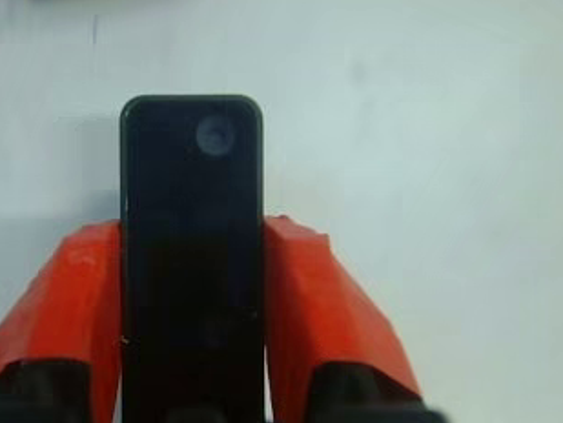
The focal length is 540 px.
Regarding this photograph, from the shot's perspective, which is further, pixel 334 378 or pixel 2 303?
pixel 2 303

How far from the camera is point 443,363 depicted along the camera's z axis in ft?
0.472

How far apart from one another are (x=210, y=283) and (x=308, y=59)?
0.241 ft

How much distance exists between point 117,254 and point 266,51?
7.3 centimetres

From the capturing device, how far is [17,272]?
0.124 m

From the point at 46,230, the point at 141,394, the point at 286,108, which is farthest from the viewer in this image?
the point at 286,108

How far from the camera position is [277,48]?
0.153 m

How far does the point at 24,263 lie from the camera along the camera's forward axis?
0.125 meters

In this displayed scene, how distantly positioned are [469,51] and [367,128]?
37mm

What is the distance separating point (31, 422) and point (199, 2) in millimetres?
124

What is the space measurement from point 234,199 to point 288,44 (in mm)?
60

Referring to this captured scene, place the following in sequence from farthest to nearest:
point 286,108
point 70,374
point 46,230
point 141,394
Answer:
point 286,108 > point 46,230 > point 141,394 > point 70,374

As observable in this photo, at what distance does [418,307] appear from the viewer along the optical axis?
14.6cm

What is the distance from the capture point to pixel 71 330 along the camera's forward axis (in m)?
0.076

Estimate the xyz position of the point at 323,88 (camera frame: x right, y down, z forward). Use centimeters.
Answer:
(1.0, -3.2, 15.3)

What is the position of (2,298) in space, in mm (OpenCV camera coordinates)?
(-67, 20, 122)

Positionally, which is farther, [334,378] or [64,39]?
[64,39]

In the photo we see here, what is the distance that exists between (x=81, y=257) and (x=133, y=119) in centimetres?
3.2

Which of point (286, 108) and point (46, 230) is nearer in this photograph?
point (46, 230)

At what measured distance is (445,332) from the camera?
0.478 feet

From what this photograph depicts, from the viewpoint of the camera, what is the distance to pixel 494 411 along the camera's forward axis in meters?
0.144

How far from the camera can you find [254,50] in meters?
0.151

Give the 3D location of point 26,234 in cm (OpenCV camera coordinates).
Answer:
(-6.3, 0.5, 12.7)
